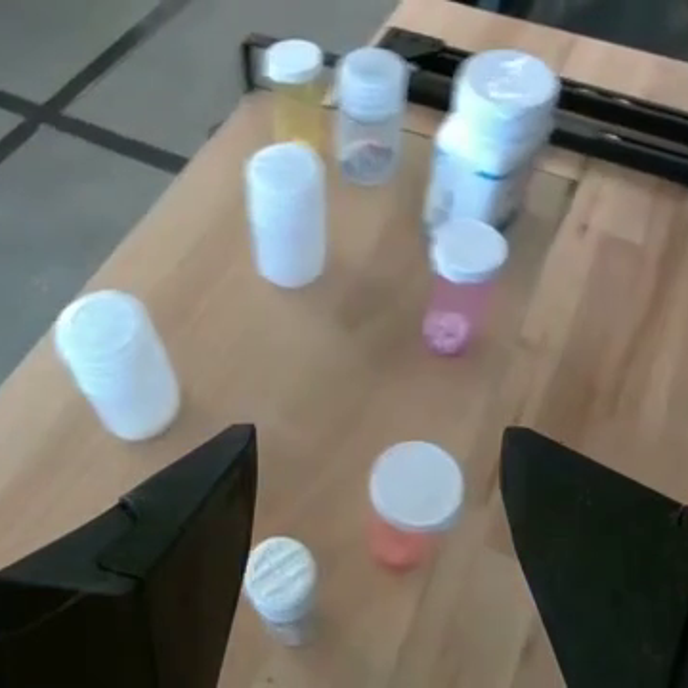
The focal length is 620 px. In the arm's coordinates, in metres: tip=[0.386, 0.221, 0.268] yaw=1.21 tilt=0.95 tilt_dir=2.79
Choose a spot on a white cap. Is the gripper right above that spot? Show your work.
White cap: pixel (417, 488)
Where the gripper would land: (370, 614)
Offset right in the picture ≈ 0.013 m
Offset up in the picture ≈ 0.023 m
Picture right, in the arm's axes = (cos(yaw), sin(yaw)) = (cos(1.21), sin(1.21)) = (0.353, 0.936)
Picture up, in the arm's axes = (-sin(yaw), cos(yaw)) = (-0.936, 0.353)
Move = offset right · picture right + offset up · picture up = 0.013 · (0.353, 0.936) + 0.023 · (-0.936, 0.353) = (-0.017, 0.020) m
Target = tip + move = (0.386, 0.221) + (-0.017, 0.020) = (0.369, 0.241) m
Distance to move = √((-0.017)² + 0.020²) = 0.026 m
Lined up (within 0.02 m)? 0.026 ≥ 0.02, so no
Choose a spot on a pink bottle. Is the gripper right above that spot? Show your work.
Pink bottle: pixel (469, 251)
Where the gripper would land: (370, 614)
Offset right in the picture ≈ 0.038 m
Offset up in the picture ≈ 0.114 m
Picture right, in the arm's axes = (cos(yaw), sin(yaw)) = (cos(1.21), sin(1.21)) = (0.353, 0.936)
Picture up, in the arm's axes = (-sin(yaw), cos(yaw)) = (-0.936, 0.353)
Move = offset right · picture right + offset up · picture up = 0.038 · (0.353, 0.936) + 0.114 · (-0.936, 0.353) = (-0.093, 0.076) m
Target = tip + move = (0.386, 0.221) + (-0.093, 0.076) = (0.293, 0.297) m
Distance to move = √((-0.093)² + 0.076²) = 0.120 m
Lined up (within 0.02 m)? 0.120 ≥ 0.02, so no
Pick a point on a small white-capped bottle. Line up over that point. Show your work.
Small white-capped bottle: pixel (285, 178)
Where the gripper would land: (370, 614)
Offset right in the picture ≈ -0.032 m
Offset up in the picture ≈ 0.156 m
Picture right, in the arm's axes = (cos(yaw), sin(yaw)) = (cos(1.21), sin(1.21)) = (0.353, 0.936)
Picture up, in the arm's axes = (-sin(yaw), cos(yaw)) = (-0.936, 0.353)
Move = offset right · picture right + offset up · picture up = -0.032 · (0.353, 0.936) + 0.156 · (-0.936, 0.353) = (-0.157, 0.025) m
Target = tip + move = (0.386, 0.221) + (-0.157, 0.025) = (0.229, 0.246) m
Distance to move = √((-0.157)² + 0.025²) = 0.159 m
Lined up before moving (within 0.02 m)? 0.159 ≥ 0.02, so no
